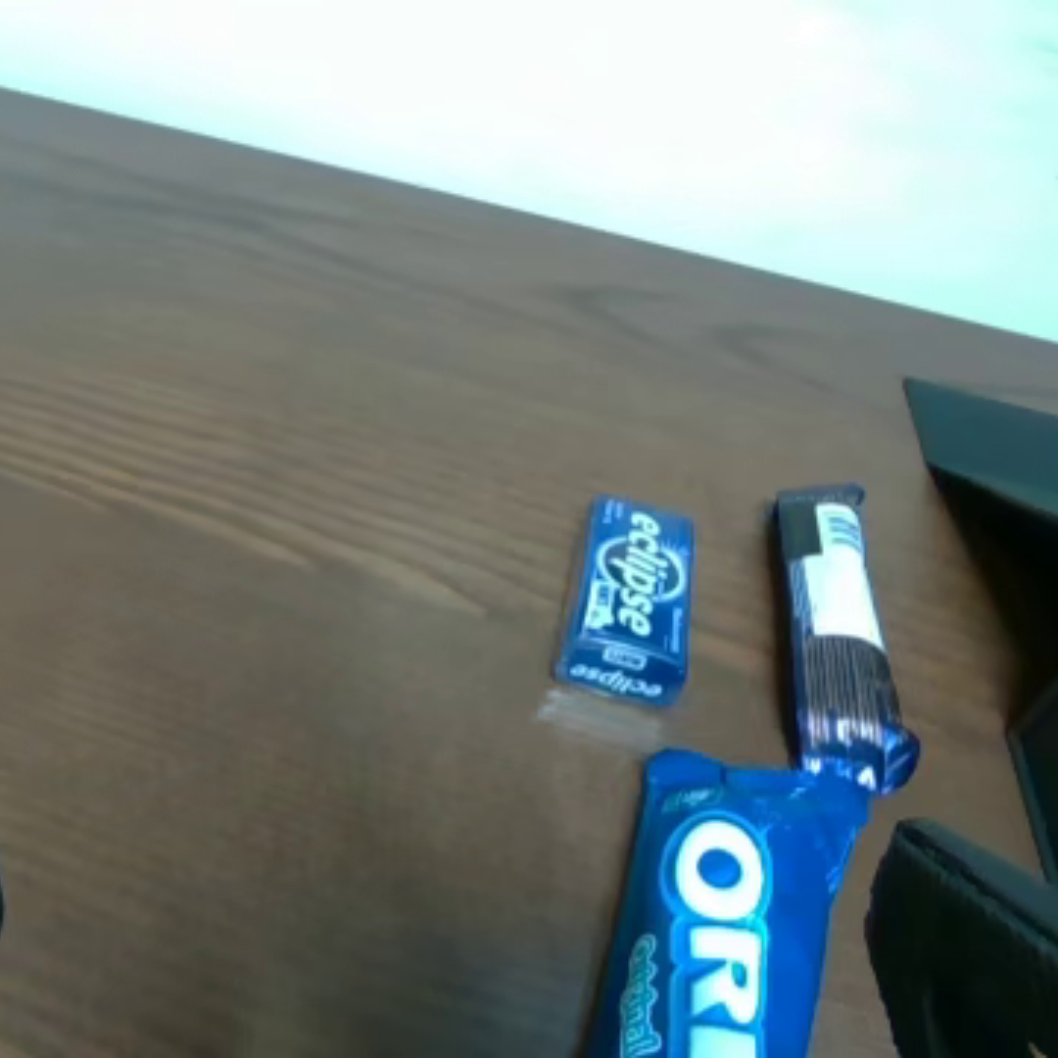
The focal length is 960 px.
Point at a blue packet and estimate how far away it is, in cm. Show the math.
Pixel: (745, 833)
Opposite edges: (625, 898), (823, 941)
Span in pixels = sqrt((823 - 625)**2 + (941 - 898)**2) = 203 px
True span ~ 4.5 cm
Distance = focal length * true span / span in pixels = 960 * 4.5 / 203 = 21.3 cm
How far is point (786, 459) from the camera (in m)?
0.428
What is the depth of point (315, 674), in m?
0.297
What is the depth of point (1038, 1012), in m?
0.070
